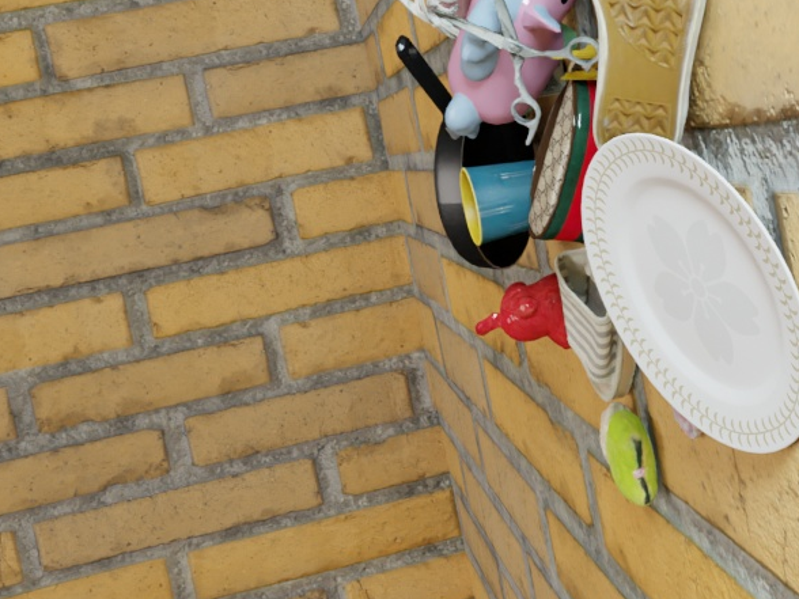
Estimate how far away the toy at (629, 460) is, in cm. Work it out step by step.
Edges: (611, 402), (649, 505)
Real span ≈ 10.7 cm
Span in pixels = √((649 - 611)² + (505 - 402)²) = 110 px
Focal length ≈ 1250 px
Distance from the camera = focal length · real span / span in pixels = 1250 · 10.7 / 110 = 121.6 cm
